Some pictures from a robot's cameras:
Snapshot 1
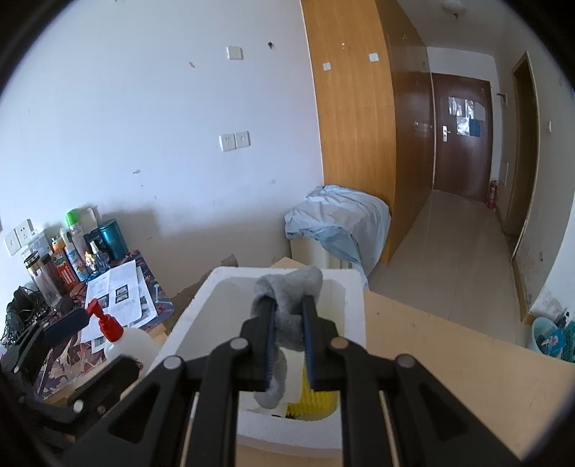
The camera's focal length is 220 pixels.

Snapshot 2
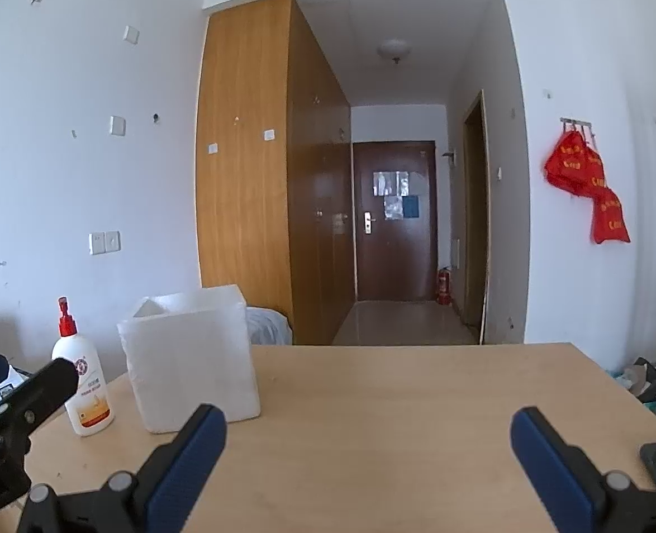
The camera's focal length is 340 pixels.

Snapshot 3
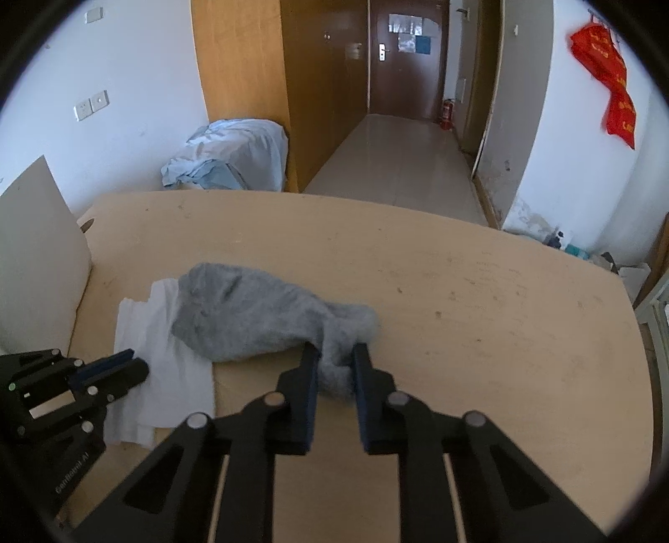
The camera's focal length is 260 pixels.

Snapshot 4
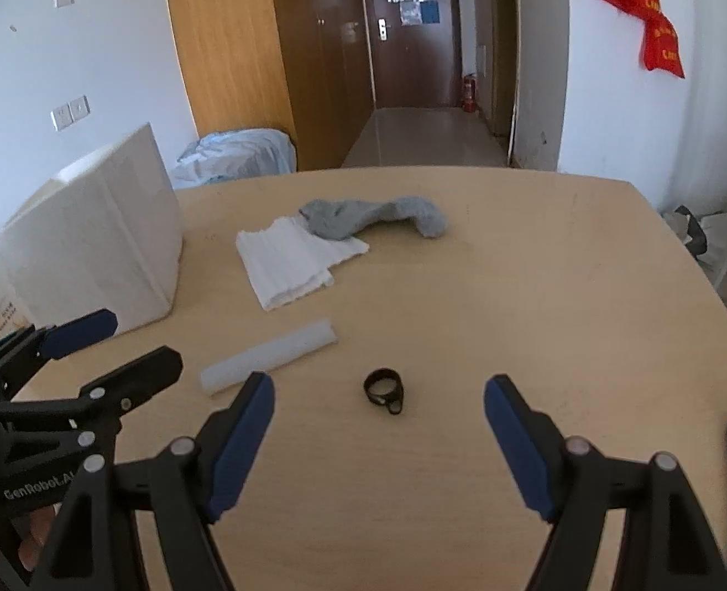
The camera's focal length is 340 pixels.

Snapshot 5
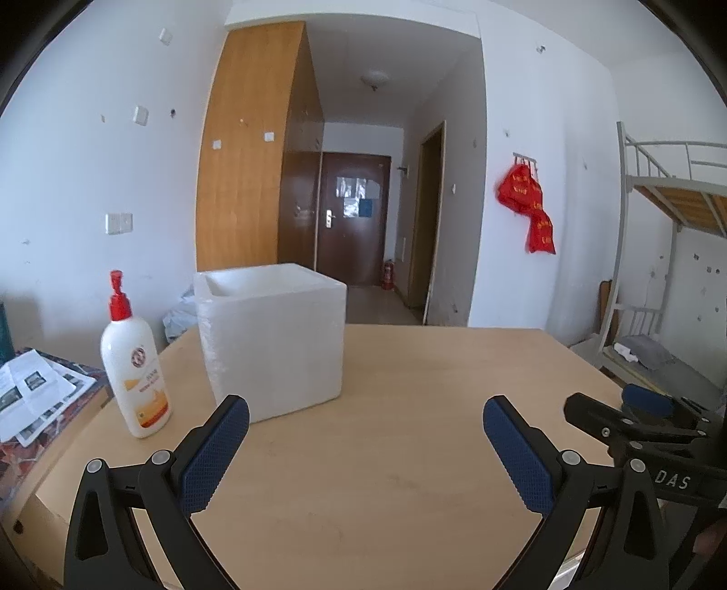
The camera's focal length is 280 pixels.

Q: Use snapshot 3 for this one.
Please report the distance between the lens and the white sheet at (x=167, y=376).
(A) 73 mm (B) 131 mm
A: B
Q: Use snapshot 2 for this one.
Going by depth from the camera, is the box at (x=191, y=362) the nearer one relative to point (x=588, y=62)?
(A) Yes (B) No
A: A
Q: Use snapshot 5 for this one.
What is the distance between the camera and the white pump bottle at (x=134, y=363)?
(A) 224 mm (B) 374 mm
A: A
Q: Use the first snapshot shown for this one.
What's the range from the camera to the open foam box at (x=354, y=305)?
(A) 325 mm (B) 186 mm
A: B
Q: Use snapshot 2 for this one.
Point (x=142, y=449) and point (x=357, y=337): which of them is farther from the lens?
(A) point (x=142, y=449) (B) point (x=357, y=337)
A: B
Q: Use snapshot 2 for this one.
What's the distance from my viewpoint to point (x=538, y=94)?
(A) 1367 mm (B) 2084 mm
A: A
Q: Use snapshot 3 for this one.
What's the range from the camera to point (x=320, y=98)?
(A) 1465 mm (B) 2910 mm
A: A
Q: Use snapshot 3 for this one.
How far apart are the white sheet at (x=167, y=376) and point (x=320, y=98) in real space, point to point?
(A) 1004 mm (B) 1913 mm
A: B
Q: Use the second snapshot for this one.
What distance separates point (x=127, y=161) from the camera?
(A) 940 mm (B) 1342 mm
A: B
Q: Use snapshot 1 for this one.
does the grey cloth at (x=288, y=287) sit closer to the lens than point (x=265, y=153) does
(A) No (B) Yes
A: B
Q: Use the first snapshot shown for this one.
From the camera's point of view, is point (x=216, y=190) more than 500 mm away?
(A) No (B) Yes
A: B
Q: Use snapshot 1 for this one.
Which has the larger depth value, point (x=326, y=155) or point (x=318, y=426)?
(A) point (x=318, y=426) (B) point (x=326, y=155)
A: B
